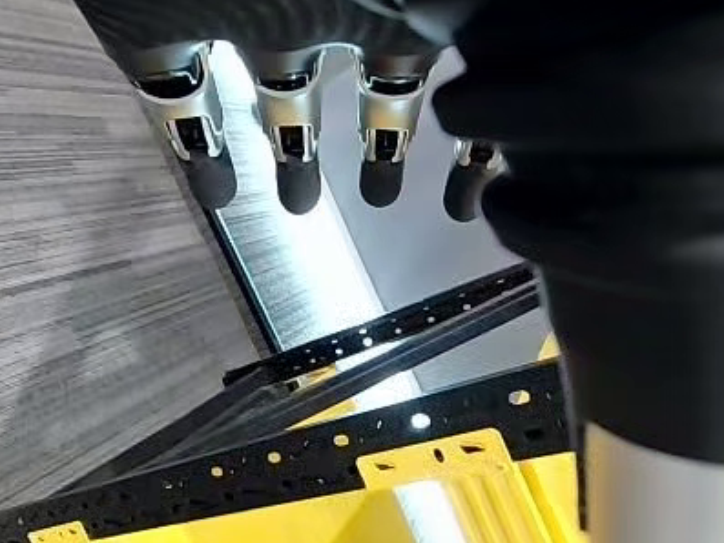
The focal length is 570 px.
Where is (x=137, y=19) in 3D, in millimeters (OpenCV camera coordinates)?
(-34, -38, 90)

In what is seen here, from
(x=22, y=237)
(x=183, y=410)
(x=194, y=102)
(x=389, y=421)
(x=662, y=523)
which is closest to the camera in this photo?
(x=662, y=523)

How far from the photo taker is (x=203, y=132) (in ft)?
0.510

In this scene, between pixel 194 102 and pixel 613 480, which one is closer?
pixel 613 480

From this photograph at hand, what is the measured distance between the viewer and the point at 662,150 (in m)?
0.050

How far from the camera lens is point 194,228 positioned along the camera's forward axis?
1121mm

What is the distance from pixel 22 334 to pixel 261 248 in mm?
591

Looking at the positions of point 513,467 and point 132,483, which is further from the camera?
point 132,483

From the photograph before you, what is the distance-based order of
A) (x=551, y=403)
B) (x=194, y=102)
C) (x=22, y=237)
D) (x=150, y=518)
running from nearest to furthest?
(x=194, y=102) → (x=551, y=403) → (x=150, y=518) → (x=22, y=237)

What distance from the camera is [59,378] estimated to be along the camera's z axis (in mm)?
739

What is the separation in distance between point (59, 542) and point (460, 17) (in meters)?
0.579

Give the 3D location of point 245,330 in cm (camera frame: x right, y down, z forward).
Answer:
(-23.7, 12.1, 113.2)

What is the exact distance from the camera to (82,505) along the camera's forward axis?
0.460 meters

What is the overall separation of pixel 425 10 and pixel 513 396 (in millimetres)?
250

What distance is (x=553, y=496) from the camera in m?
0.308

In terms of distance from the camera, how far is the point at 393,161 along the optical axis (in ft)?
0.616

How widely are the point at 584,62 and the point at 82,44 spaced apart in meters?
1.202

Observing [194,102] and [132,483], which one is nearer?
[194,102]

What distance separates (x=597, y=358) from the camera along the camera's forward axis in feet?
0.200

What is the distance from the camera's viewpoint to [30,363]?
2.334 ft

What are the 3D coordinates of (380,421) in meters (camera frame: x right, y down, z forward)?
(0.010, 0.088, 0.325)

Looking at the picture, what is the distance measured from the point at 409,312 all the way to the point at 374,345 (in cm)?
7.6

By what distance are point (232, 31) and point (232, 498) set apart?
1.215ft
